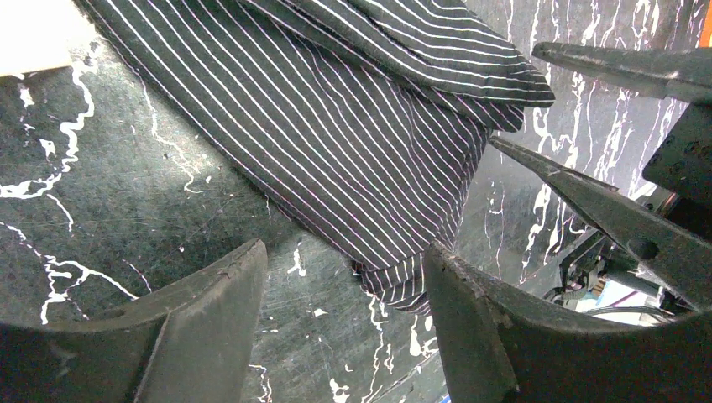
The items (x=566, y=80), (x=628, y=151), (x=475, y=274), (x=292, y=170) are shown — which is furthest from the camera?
(x=628, y=151)

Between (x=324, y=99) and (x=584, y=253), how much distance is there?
0.358 metres

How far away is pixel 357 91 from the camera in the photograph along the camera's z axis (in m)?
0.155

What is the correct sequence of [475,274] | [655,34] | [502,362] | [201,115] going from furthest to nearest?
1. [655,34]
2. [201,115]
3. [475,274]
4. [502,362]

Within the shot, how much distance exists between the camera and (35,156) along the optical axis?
108mm

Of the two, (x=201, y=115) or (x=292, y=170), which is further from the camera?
(x=292, y=170)

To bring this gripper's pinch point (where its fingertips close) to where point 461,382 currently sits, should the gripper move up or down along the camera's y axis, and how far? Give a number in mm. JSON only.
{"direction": "down", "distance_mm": 31}

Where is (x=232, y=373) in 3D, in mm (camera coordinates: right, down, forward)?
(-35, 50, 107)

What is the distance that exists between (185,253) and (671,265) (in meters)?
0.182

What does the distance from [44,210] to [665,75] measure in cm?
22.0

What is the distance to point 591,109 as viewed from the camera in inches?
11.92

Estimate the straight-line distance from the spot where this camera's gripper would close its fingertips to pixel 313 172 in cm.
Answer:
3.5

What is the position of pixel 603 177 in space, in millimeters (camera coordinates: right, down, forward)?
(255, -28, 361)

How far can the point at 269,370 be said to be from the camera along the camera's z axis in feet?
0.613

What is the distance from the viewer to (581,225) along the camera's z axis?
1.201 ft

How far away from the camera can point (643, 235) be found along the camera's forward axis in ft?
0.451

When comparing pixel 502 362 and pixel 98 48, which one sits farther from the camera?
pixel 98 48

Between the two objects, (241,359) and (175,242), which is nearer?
(241,359)

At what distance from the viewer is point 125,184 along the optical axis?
124 millimetres

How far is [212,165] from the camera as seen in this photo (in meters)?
0.139

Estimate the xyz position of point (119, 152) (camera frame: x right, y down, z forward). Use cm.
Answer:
(-7.6, -1.7, 12.0)

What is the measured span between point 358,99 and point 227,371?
0.114m

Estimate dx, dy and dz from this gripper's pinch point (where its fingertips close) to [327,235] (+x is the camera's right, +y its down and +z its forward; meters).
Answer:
(-0.008, -0.003, 0.025)

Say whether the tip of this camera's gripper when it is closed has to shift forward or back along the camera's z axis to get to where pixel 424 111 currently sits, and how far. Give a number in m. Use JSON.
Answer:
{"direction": "forward", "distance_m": 0.027}

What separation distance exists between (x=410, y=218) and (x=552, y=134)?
0.162 meters

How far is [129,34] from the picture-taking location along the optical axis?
0.110 meters

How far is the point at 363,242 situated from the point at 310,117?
0.223ft
